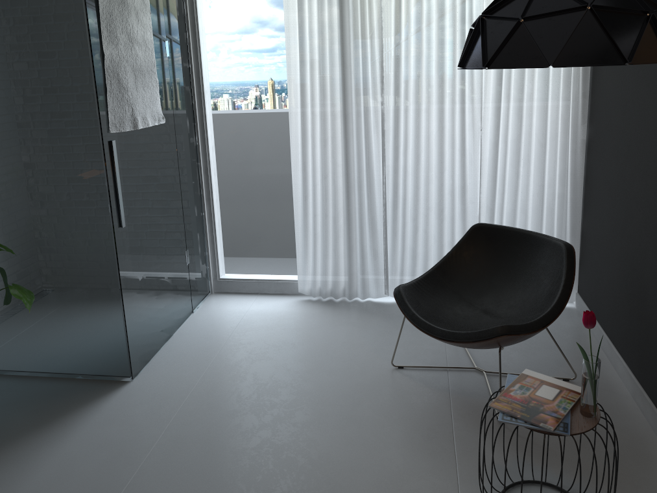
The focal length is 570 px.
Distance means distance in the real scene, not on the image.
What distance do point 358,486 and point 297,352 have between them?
3.66 feet

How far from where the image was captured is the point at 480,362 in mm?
3151

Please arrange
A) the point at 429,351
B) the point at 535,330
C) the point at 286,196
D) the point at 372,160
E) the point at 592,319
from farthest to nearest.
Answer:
the point at 286,196 → the point at 372,160 → the point at 429,351 → the point at 535,330 → the point at 592,319

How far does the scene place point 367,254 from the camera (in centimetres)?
391

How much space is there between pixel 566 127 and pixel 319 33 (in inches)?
63.3

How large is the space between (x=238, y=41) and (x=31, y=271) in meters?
1.89

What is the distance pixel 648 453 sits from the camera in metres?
2.43

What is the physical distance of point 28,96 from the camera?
271 centimetres

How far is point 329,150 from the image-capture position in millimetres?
3720

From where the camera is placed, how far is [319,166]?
3788 millimetres

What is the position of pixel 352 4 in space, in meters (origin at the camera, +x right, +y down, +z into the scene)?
(0.15, -1.48, 3.39)

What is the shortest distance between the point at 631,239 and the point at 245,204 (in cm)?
243

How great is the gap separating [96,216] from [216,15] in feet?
5.41

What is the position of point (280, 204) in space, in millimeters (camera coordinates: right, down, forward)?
(-336, -294, 4006)

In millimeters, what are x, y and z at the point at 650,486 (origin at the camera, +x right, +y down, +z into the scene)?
(1213, 901, 2249)

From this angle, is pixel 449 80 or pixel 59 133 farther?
pixel 449 80

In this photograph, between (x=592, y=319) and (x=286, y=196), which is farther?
(x=286, y=196)

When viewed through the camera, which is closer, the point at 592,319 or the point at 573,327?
the point at 592,319

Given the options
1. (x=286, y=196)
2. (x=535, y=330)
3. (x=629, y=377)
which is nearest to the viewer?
(x=535, y=330)

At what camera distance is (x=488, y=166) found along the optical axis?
3613 mm

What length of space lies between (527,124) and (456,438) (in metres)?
1.94

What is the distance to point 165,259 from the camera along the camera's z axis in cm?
345

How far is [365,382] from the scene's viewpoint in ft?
9.88
